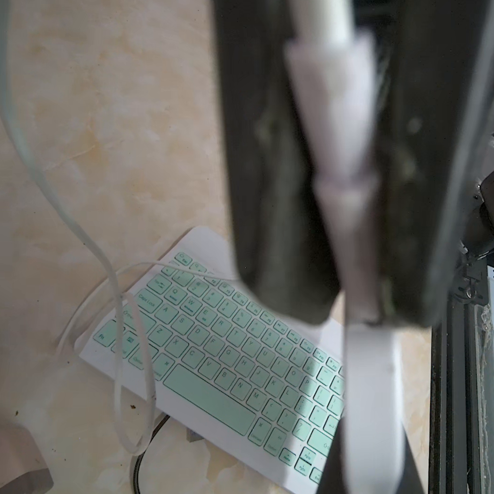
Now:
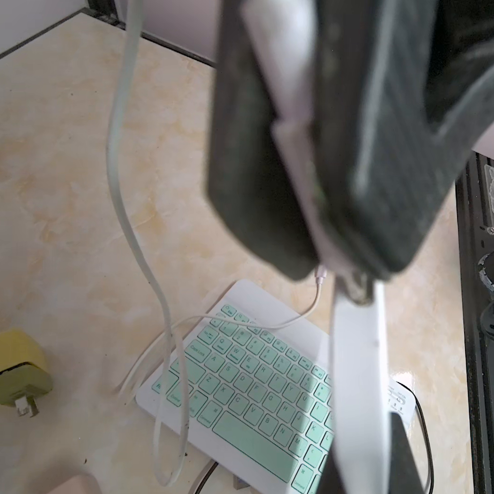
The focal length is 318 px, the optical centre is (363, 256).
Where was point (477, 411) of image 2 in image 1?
[438, 369]
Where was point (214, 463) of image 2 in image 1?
[166, 416]
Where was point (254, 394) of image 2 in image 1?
[211, 348]
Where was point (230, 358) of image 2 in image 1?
[184, 309]
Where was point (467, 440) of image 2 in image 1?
[427, 396]
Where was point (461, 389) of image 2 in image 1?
[425, 348]
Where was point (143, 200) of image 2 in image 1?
[80, 127]
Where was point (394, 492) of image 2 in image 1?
on the gripper
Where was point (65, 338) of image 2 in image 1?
out of view
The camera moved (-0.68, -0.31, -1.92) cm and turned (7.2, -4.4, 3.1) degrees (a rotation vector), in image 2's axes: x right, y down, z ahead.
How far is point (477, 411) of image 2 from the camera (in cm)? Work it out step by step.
Match in image 1: (438, 369)
Lens distortion: small, but non-square pixels can throw off triangulation
Depth by eye: about 39.6 cm
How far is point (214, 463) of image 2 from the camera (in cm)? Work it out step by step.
Match in image 1: (166, 416)
Lens distortion: small, but non-square pixels can throw off triangulation
Depth by eye: about 28.2 cm
